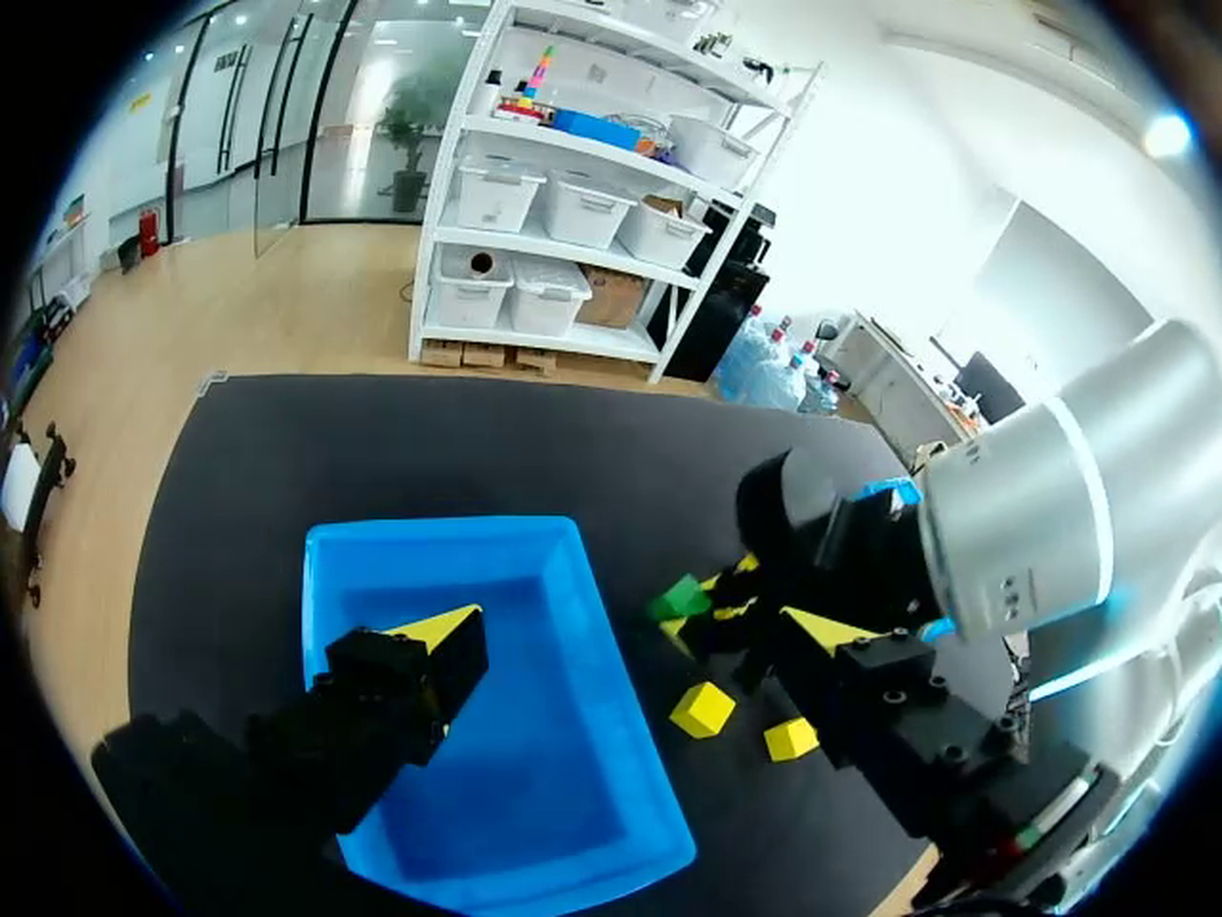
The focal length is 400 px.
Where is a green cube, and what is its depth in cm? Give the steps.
Pixel: (684, 600)
Opposite edges: (662, 620), (701, 589)
Apparent size = √((701 - 662)² + (620 - 589)²) = 50 px
Actual size ≈ 3.8 cm
Depth = focal length · actual size / apparent size = 400 · 3.8 / 50 = 30.4 cm
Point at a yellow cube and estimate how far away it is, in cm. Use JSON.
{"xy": [707, 705], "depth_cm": 24.2}
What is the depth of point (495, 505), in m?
0.318
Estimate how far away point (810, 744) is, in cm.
23.8
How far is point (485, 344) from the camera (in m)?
1.538
